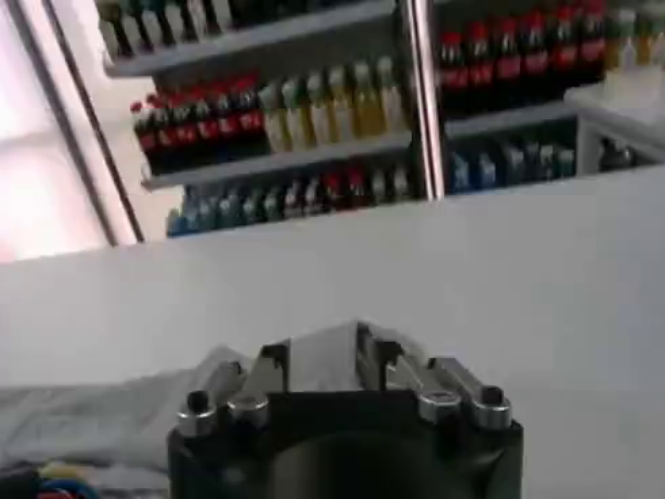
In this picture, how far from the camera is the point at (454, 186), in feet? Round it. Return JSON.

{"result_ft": 4}

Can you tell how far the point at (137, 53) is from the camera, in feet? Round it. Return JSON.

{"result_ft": 5}

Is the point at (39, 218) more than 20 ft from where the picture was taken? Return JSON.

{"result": false}

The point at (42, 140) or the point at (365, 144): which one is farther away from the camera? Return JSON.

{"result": "point at (42, 140)"}

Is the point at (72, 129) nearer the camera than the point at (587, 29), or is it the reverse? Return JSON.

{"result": "point at (587, 29)"}

